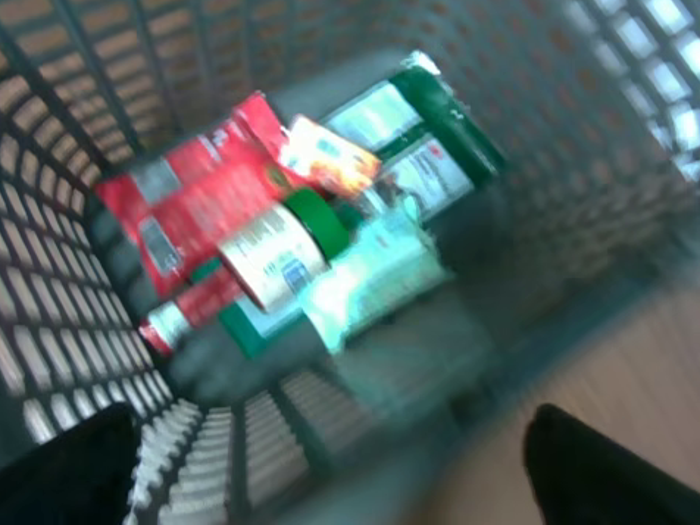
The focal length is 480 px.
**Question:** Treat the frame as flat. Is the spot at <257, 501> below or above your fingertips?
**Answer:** below

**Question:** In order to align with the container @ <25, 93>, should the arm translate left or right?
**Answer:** left

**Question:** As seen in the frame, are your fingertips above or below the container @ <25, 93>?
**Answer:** below

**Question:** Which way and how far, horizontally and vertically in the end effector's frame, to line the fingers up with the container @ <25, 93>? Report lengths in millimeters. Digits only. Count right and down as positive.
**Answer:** -182, -37

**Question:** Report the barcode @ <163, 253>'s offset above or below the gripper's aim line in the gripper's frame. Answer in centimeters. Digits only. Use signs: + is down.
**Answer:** 8.7

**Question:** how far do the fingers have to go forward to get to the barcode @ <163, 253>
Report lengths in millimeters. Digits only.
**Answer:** 266

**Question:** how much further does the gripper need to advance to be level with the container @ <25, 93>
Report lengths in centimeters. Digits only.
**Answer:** 22.9

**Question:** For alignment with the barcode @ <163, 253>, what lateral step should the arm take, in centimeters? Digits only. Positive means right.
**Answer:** -12.9

